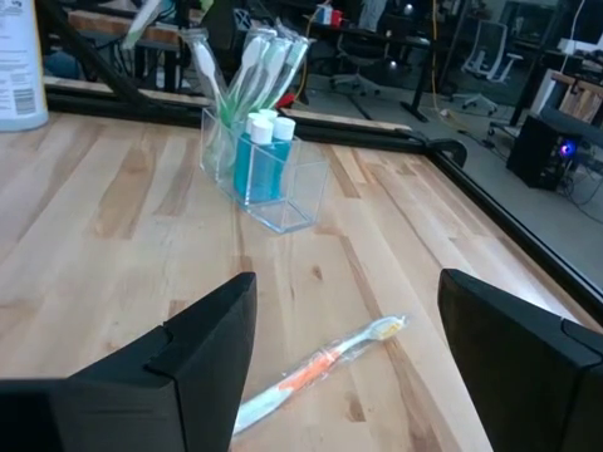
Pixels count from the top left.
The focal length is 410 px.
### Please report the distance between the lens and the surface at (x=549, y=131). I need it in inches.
Depth: 118.2in.

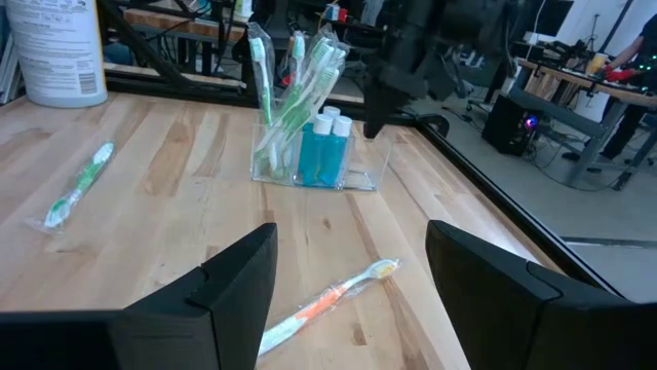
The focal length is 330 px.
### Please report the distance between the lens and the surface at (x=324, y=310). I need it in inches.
Depth: 11.0in.

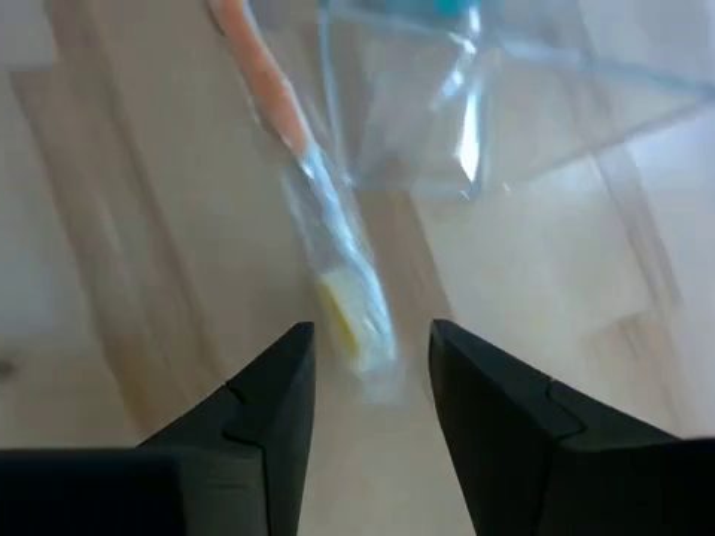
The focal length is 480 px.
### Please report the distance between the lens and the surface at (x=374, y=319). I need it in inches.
Depth: 5.8in.

